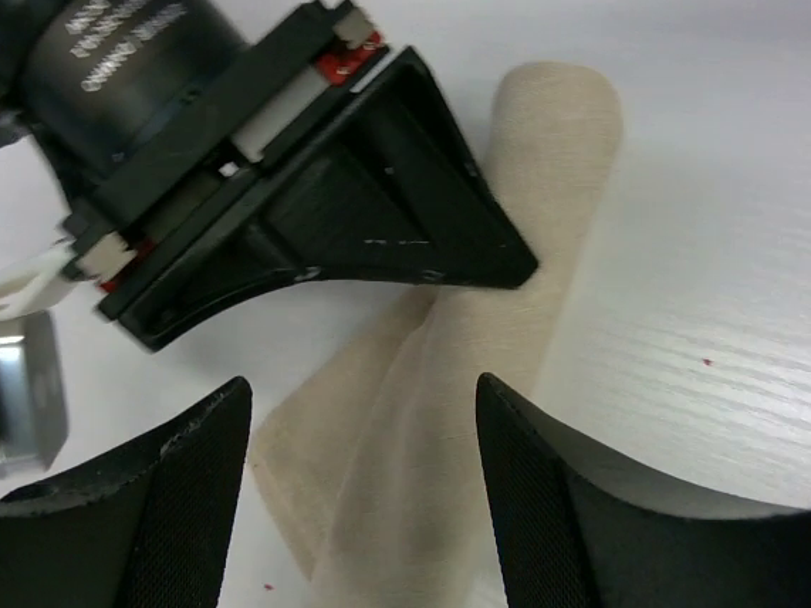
How far is it from the fingertips to the beige napkin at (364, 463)?
Approximately 6.4 cm.

